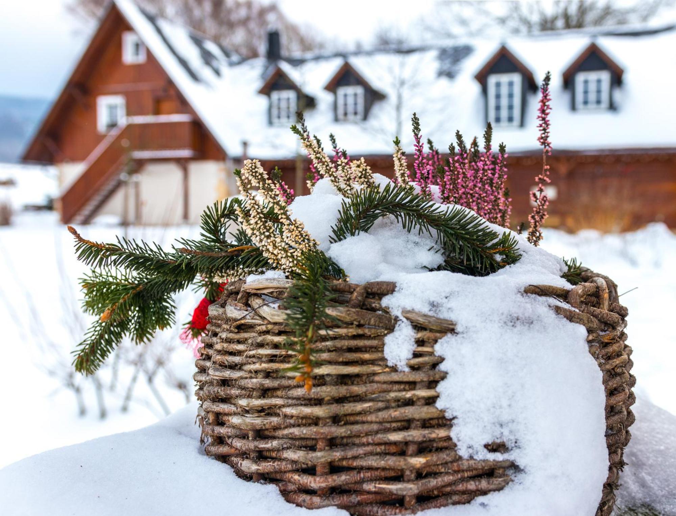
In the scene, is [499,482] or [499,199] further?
[499,199]

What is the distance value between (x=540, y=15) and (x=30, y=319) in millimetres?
16234

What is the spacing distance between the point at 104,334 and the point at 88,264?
16 cm

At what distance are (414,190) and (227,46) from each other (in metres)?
21.2

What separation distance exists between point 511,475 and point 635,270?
6.90m

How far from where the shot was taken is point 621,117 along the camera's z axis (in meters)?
11.4

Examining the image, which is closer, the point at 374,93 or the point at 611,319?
the point at 611,319

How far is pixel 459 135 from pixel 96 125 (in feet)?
50.0

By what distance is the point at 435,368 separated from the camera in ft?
2.62

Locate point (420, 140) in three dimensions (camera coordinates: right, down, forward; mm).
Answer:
(181, -257, 1234)

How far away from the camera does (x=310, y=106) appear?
12.0 meters

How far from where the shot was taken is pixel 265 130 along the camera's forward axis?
40.8 ft

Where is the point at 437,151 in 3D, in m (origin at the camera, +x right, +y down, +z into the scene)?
(0.24, -0.25, 1.34)

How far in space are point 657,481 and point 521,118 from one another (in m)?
11.4

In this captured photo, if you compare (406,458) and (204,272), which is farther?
(204,272)

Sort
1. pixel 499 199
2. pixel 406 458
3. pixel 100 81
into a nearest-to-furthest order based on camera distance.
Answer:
pixel 406 458 < pixel 499 199 < pixel 100 81

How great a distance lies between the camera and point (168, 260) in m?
1.08

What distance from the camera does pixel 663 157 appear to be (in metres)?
11.6

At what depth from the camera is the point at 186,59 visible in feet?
44.9

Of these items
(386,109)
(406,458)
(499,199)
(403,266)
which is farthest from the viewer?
(386,109)

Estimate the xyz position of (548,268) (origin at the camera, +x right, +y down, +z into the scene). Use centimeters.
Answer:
(38, 2, 102)

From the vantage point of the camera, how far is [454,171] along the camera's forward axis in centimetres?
123

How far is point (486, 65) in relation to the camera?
37.3ft
